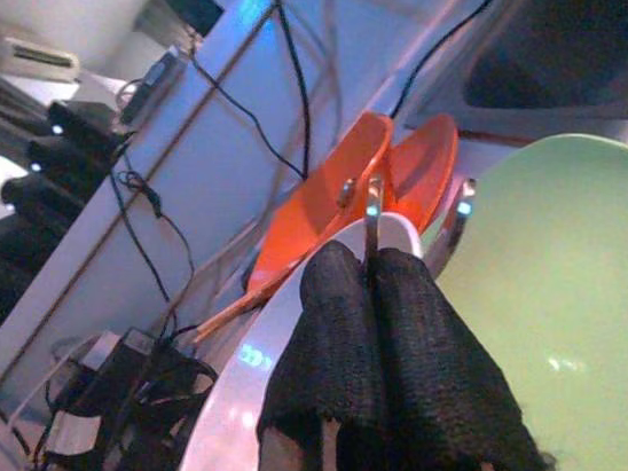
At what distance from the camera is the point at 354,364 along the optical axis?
62 millimetres

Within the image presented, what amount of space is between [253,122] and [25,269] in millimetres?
359

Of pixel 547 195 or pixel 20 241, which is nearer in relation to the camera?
pixel 547 195

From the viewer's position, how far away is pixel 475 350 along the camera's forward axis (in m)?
0.064

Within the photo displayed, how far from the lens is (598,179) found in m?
0.190

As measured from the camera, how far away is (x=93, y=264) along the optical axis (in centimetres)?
58.7

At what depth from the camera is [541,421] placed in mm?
148

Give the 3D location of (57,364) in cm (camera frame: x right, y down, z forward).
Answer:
(-32.7, 16.6, 59.7)

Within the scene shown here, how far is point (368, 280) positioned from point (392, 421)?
1.32 inches

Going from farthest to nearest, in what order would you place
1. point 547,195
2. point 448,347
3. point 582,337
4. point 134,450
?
point 134,450 > point 547,195 > point 582,337 > point 448,347

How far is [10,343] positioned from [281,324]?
51.7 cm

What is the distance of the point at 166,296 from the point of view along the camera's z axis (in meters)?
0.604

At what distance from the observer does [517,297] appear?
0.195 m

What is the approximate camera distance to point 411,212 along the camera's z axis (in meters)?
0.348

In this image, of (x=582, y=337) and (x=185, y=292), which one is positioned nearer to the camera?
(x=582, y=337)

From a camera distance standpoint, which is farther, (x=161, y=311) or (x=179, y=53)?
(x=161, y=311)

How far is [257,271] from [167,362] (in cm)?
22.3

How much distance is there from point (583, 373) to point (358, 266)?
10.4 centimetres

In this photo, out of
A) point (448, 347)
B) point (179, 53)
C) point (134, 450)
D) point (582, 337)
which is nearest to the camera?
point (448, 347)

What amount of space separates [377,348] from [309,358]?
0.034ft

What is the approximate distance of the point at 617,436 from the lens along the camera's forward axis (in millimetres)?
126

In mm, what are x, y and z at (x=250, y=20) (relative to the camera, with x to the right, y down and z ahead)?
(-70, -238, 510)

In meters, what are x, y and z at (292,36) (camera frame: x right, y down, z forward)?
(-0.024, -0.228, 0.528)
